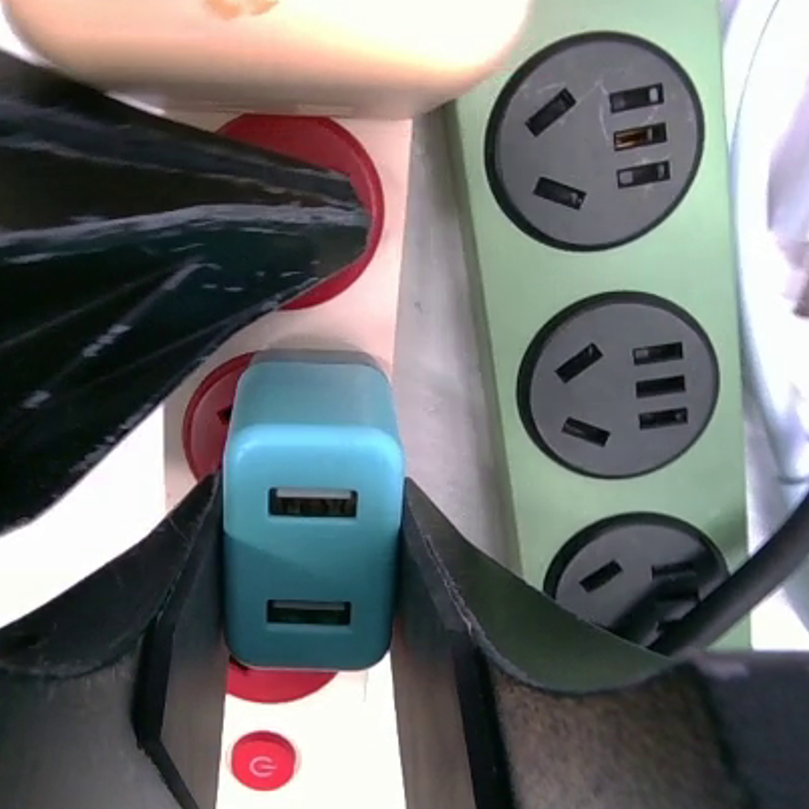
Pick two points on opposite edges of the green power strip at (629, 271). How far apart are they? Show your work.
Real size ≈ 4.7 cm
Endpoints: (476, 282), (735, 265)
Apparent size = √((735 − 476)² + (282 − 265)²) = 260 px
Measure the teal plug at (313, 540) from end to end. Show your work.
Real size ≈ 5.4 cm
Endpoints: (313, 353), (313, 669)
Apparent size = 669 − 353 = 316 px
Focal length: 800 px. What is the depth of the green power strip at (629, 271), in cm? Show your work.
Distance = focal length × real size / apparent size = 800 × 4.7 / 260 = 14.5 cm
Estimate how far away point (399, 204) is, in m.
0.145
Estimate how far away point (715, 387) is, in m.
0.149
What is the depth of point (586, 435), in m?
0.157
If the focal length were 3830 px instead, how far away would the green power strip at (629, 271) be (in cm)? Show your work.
Distance = focal length × real size / apparent size = 3830 × 4.7 / 260 = 69.2 cm
